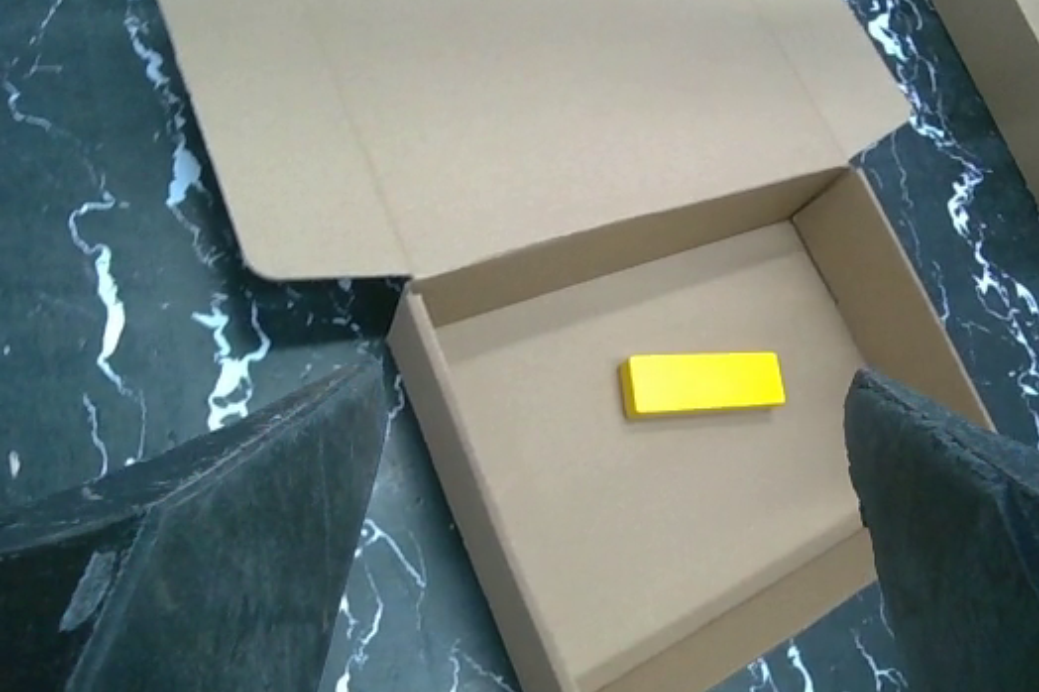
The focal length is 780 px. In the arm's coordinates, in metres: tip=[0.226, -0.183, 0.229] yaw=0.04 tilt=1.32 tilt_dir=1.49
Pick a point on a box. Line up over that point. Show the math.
Box: at (579, 106)
Going straight down, the gripper lands at: (408, 522)
Error right in the picture ≈ 0.050 m
Error up in the picture ≈ 0.189 m
Picture right, in the arm's axes = (cos(yaw), sin(yaw)) = (cos(0.04), sin(0.04)) = (0.999, 0.040)
Picture up, in the arm's axes = (-sin(yaw), cos(yaw)) = (-0.040, 0.999)
Move = error right × picture right + error up × picture up = 0.050 × (0.999, 0.040) + 0.189 × (-0.040, 0.999) = (0.042, 0.191) m
New position = tip + move = (0.226, -0.183) + (0.042, 0.191) = (0.268, 0.008) m
Distance to move = √(0.042² + 0.191²) = 0.196 m
Already lined up (within 0.02 m)? 0.196 ≥ 0.02, so no
